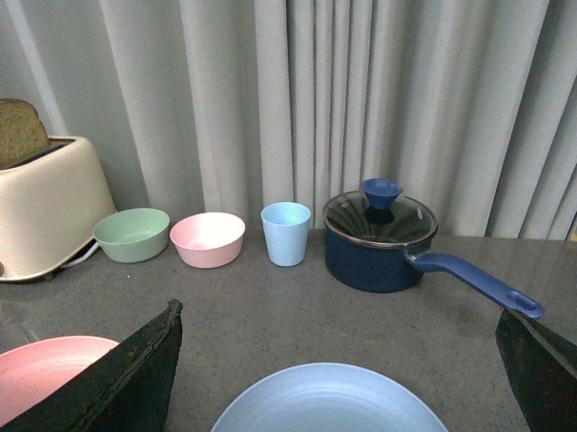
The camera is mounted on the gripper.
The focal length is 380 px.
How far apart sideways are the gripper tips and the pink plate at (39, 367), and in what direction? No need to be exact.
11 in left
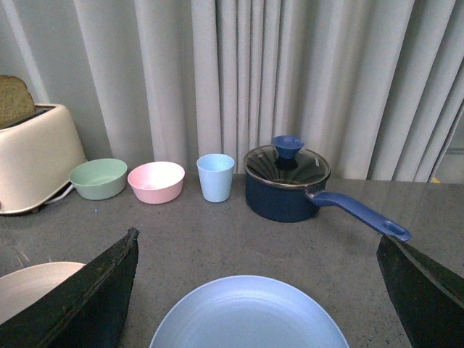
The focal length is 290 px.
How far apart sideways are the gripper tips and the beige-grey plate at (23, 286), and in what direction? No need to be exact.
12 in left
